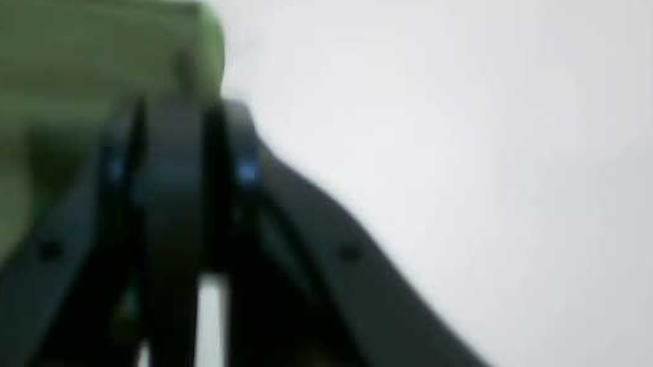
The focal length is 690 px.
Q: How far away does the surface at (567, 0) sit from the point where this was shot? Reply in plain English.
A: Maybe 7.2 in.
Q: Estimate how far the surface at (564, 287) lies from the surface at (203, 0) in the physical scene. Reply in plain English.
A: ~5.2 in
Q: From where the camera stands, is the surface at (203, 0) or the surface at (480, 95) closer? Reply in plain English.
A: The surface at (203, 0) is nearer the lens.
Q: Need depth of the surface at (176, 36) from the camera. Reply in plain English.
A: About 6.0 in from the camera.
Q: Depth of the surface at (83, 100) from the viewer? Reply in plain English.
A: Depth: 5.7 in.
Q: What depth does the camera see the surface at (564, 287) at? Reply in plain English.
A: It's about 8.4 in away.
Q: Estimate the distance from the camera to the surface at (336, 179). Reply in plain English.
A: Around 7.2 in.
